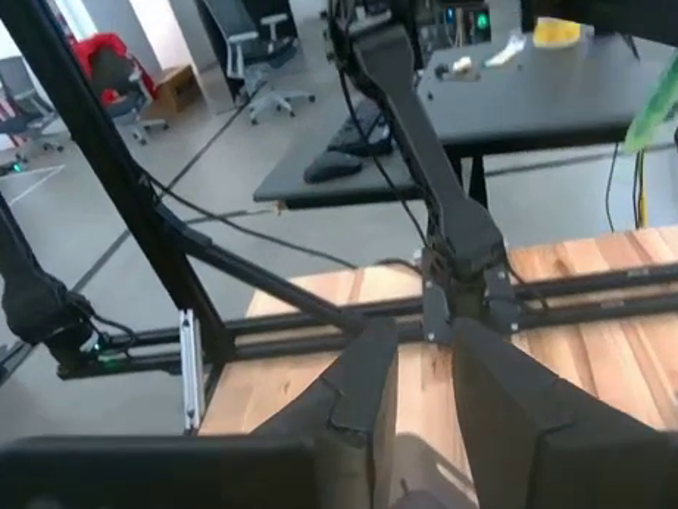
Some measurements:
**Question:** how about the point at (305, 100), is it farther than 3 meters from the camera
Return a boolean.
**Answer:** true

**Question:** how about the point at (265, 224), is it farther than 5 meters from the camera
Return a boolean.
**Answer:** false

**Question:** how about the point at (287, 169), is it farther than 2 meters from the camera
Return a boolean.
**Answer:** false

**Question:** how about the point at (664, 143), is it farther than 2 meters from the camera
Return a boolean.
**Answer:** true

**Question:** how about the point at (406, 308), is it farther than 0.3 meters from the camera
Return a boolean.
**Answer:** true

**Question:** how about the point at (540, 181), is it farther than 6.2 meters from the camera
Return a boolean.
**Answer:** false

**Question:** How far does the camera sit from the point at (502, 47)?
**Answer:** around 1.18 meters

